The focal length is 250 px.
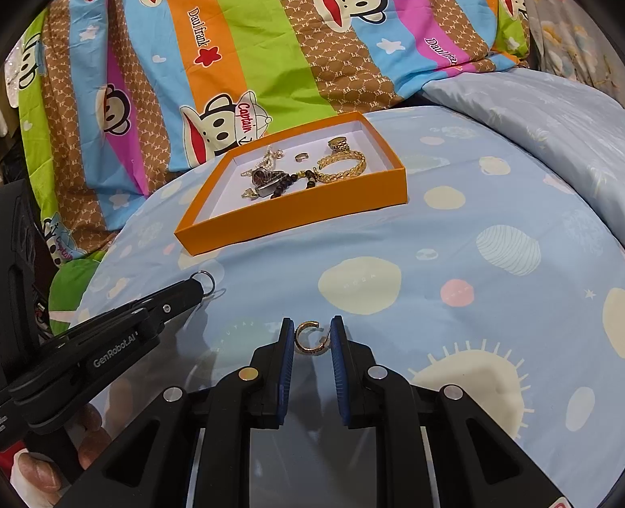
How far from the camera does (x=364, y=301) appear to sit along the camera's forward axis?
13.8 cm

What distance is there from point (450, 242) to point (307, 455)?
0.491ft

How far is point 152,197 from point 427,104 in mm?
609

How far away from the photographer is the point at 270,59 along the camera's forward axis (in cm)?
43.6

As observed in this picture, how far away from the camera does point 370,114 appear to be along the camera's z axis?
385 millimetres

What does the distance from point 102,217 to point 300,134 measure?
58.2 centimetres

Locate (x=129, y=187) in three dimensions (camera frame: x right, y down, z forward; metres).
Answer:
(-0.518, -0.197, 0.548)

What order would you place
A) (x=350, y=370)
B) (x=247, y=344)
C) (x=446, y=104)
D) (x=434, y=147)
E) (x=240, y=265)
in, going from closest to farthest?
(x=350, y=370) < (x=247, y=344) < (x=240, y=265) < (x=434, y=147) < (x=446, y=104)

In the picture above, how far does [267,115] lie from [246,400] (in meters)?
0.566

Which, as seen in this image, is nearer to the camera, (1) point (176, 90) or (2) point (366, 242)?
(2) point (366, 242)

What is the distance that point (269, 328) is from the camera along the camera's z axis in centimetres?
14.4

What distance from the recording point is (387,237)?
0.546ft

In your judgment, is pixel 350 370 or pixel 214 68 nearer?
pixel 350 370

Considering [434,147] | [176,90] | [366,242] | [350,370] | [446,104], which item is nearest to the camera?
[350,370]

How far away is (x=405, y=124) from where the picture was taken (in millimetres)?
310

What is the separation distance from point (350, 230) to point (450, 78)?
1.561 ft

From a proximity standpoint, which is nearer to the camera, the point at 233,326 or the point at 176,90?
the point at 233,326

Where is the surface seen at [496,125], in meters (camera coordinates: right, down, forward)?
(0.243, -0.174, 0.229)

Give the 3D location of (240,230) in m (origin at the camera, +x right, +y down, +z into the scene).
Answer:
(-0.061, -0.021, 0.206)

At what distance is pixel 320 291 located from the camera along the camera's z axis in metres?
0.152

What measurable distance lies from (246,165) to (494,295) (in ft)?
1.161

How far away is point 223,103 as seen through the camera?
0.473m

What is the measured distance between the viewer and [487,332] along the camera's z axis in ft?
0.327
